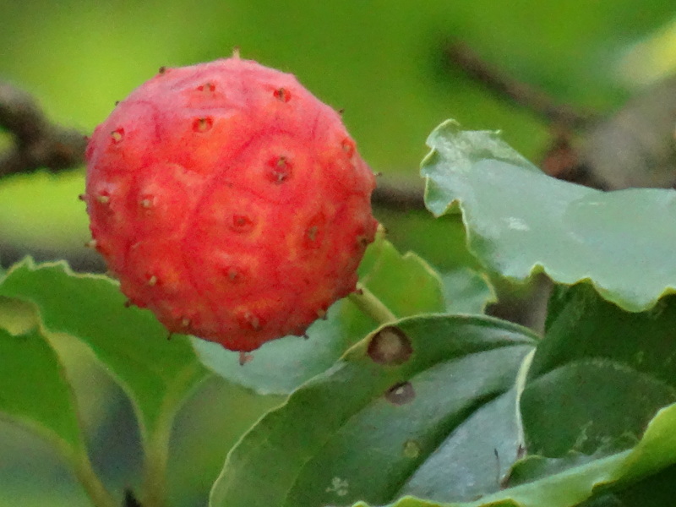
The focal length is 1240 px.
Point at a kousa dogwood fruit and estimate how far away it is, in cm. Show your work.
Location: (229, 201)
Edges: (117, 105), (340, 297)
Span in pixels = √((340 − 117)² + (297 − 105)²) = 294 px
Physical span ≈ 2.0 cm
Distance from the camera = focal length × physical span ÷ span in pixels = 1240 × 2.0 ÷ 294 = 8.4 cm
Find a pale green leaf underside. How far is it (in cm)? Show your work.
Location: (342, 323)
Edges: (228, 378), (469, 272)
Span in pixels = √((469 − 228)² + (378 − 272)²) = 263 px
Physical span ≈ 2.4 cm
Distance from the camera = focal length × physical span ÷ span in pixels = 1240 × 2.4 ÷ 263 = 11.3 cm
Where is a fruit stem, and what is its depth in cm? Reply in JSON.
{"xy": [371, 305], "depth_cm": 9.8}
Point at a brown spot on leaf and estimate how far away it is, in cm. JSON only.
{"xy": [389, 346], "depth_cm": 9.4}
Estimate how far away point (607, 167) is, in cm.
14.0
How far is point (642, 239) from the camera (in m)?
0.078
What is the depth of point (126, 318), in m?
0.113
